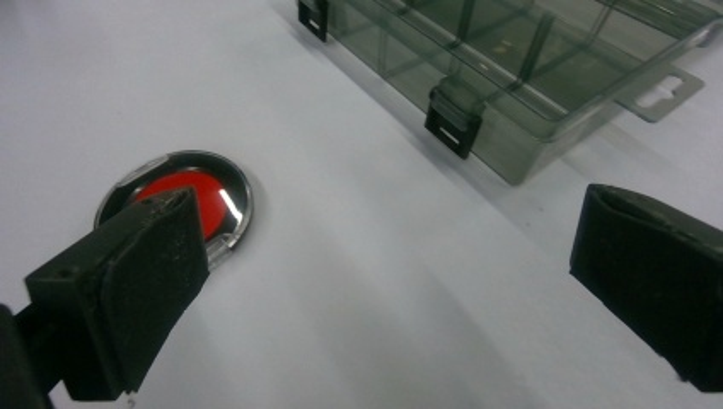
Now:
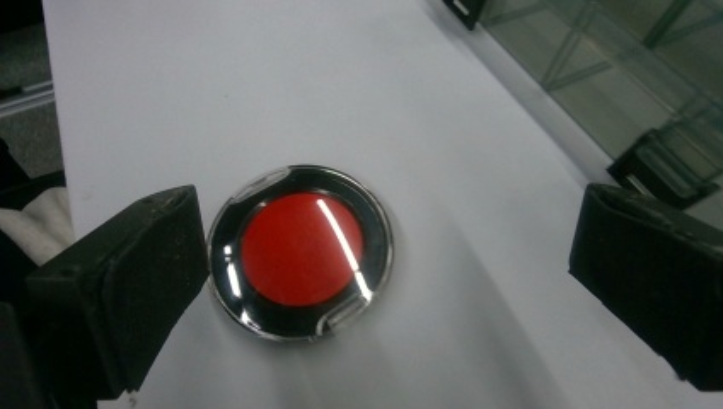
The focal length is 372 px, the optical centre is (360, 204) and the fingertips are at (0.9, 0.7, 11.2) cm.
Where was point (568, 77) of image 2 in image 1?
[402, 66]
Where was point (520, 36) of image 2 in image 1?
[365, 42]
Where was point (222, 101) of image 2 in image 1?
[115, 115]
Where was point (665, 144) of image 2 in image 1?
[444, 94]
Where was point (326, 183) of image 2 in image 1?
[200, 162]
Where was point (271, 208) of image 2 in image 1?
[154, 186]
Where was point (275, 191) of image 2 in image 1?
[155, 173]
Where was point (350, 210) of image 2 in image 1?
[220, 180]
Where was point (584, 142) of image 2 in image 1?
[413, 111]
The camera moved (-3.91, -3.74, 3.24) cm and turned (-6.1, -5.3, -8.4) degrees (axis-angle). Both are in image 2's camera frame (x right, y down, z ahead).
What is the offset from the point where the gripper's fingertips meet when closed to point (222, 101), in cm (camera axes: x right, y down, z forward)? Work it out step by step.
Same point in image 1: (115, 115)
Lens distortion: small
Corrected for the turn = (115, 115) rotated by (6.1, 5.3, 8.4) degrees = (172, 46)
Shift in y = 46 - 101 = -55 px
Pixels from centre = 46 - 204 = -158 px
Depth = (focal length · move down - pixels from centre · move ahead) / shift = (372 · (-3.74) - (-158) · 3.24) / (-55) = (-1391.28 - (-511.92)) / (-55) = -879.36 / (-55) = 16.0 cm
Right of the camera = (x - centre x) · depth / focal length = (222 - 360) · 16.0 / 372 = -5.9 cm
Down from the camera = (y - centre y) · depth / focal length = (101 - 204) · 16.0 / 372 = -4.4 cm
Offset = (right, down, depth) - fingertips = (-5.9, -4.4, 16.0) - (0.9, 0.7, 11.2) = (-6.8, -5.1, 4.8) cm
Between the fingers? no
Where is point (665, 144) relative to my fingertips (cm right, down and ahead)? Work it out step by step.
Same point in image 1: (444, 94)
Lens distortion: small
Corrected for the turn = (444, 94) rotated by (6.1, 5.3, 8.4) degrees = (504, 63)
Shift in x = 504 - 665 = -161 px
Pixels from centre = 504 - 360 = 144 px
Depth = (focal length · move right - pixels from centre · move ahead) / shift = (372 · (-3.91) - 144 · 3.24) / (-161) = (-1454.52 - 466.56) / (-161) = -1921.08 / (-161) = 11.9 cm
Right of the camera = (x - centre x) · depth / focal length = (665 - 360) · 11.9 / 372 = 9.8 cm
Down from the camera = (y - centre y) · depth / focal length = (144 - 204) · 11.9 / 372 = -1.9 cm
Offset = (right, down, depth) - fingertips = (9.8, -1.9, 11.9) - (0.9, 0.7, 11.2) = (8.9, -2.6, 0.7) cm
Between the fingers? no
